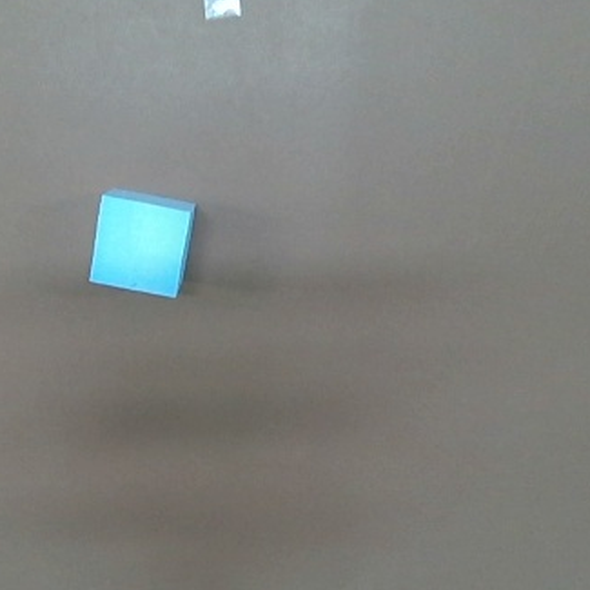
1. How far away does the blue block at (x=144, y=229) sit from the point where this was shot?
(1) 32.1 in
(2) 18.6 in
(2) 18.6 in
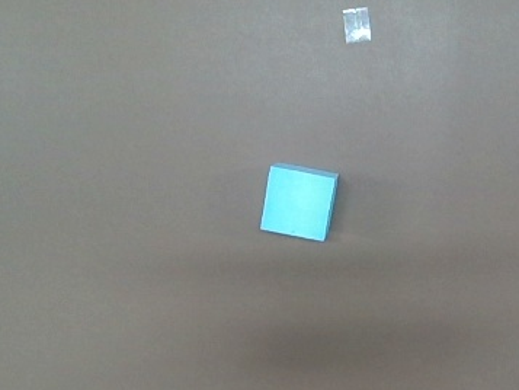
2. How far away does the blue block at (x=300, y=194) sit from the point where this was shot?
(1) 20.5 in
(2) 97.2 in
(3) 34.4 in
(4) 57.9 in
(1) 20.5 in
